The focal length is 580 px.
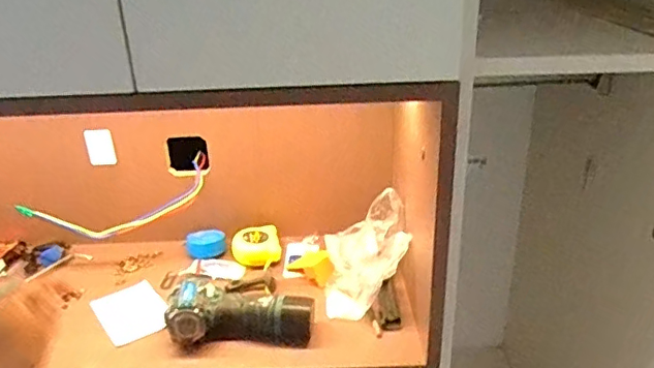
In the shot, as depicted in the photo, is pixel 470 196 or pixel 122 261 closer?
pixel 122 261

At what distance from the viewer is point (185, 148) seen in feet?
3.158

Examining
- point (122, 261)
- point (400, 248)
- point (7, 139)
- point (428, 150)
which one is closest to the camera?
point (428, 150)

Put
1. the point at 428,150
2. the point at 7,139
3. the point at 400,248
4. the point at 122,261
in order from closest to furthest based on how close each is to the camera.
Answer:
the point at 428,150 → the point at 400,248 → the point at 122,261 → the point at 7,139

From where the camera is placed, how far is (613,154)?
122.7 centimetres

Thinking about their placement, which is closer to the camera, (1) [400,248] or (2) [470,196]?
(1) [400,248]

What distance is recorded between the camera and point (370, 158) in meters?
1.086

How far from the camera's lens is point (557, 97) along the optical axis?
4.100ft

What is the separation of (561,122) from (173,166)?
2.718 feet

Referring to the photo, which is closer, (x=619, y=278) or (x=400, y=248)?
(x=400, y=248)

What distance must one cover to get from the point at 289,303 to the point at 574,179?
2.599ft

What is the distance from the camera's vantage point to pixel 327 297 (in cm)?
84.3

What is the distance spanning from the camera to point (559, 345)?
1271mm

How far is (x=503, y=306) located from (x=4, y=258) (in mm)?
1039

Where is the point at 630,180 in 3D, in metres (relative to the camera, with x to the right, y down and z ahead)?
(0.633, -0.007, 1.217)

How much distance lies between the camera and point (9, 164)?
1160 millimetres

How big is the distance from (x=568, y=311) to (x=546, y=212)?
0.221 m

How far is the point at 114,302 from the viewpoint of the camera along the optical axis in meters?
0.863

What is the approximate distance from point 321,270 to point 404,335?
0.168m

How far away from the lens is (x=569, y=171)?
4.199ft

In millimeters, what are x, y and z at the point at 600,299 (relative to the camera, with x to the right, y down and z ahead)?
(573, 241, 1221)

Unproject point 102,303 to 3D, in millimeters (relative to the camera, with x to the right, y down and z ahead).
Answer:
(-335, 178, 853)

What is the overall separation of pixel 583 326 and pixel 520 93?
0.514m
